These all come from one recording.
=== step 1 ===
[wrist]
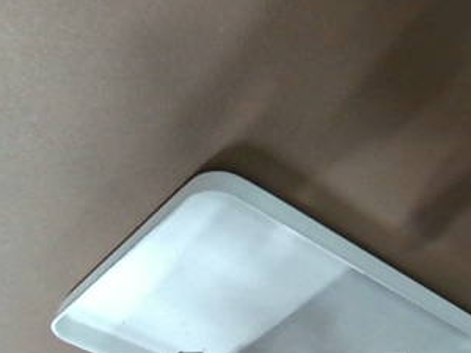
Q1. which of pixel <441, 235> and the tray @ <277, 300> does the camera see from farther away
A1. the tray @ <277, 300>

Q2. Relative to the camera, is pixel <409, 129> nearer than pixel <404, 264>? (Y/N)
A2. Y

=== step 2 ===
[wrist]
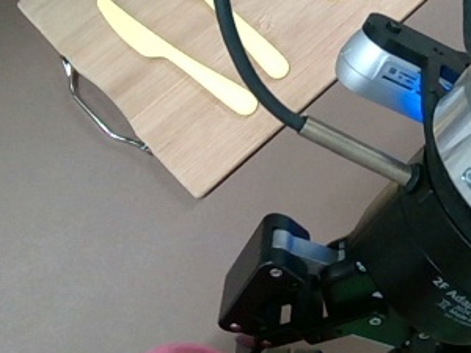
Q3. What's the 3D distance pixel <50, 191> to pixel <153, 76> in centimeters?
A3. 13.6 cm

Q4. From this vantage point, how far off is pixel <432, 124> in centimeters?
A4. 23.8 cm

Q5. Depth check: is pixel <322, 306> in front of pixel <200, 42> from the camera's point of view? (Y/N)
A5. Y

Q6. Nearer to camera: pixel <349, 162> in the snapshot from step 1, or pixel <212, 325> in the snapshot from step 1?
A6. pixel <349, 162> in the snapshot from step 1

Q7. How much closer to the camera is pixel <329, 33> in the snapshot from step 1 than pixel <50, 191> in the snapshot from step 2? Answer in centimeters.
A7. 41.9 cm

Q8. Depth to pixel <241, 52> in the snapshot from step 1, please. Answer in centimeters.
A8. 15.1 cm

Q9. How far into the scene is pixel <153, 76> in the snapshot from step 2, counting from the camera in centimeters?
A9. 57.3 cm

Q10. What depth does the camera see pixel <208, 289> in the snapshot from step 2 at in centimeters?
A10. 55.8 cm

